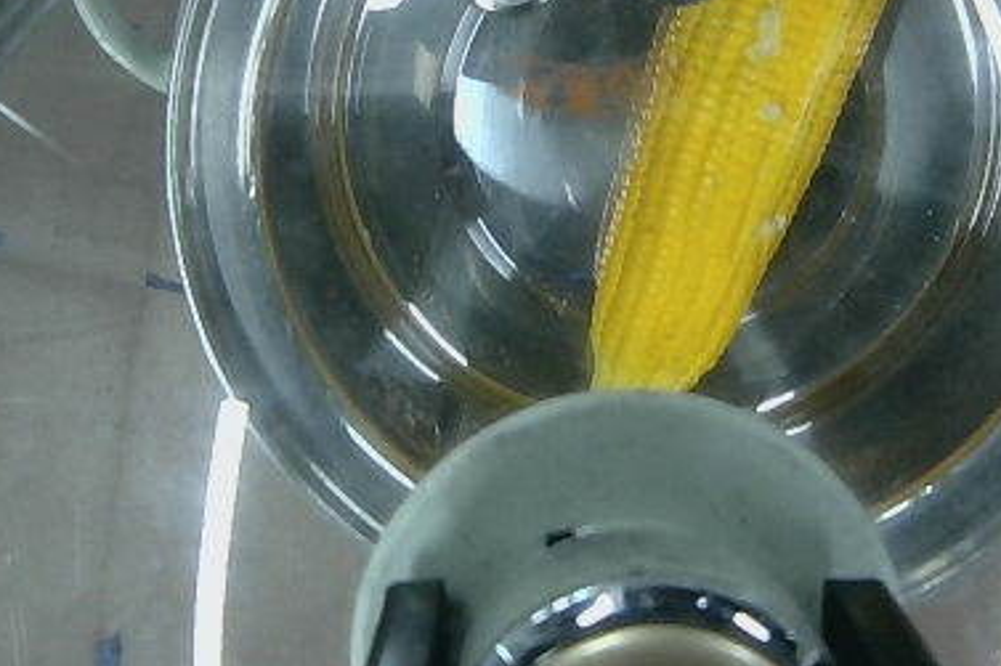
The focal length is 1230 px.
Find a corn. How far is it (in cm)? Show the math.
Pixel: (747, 72)
Opposite edges: (646, 81), (823, 145)
Apparent span = √((823 - 646)² + (145 - 81)²) = 188 px
Real span ≈ 4.9 cm
Distance = focal length × real span / apparent span = 1230 × 4.9 / 188 = 32.1 cm
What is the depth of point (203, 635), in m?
0.45
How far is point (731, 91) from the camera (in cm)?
31.2
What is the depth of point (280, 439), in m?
0.30
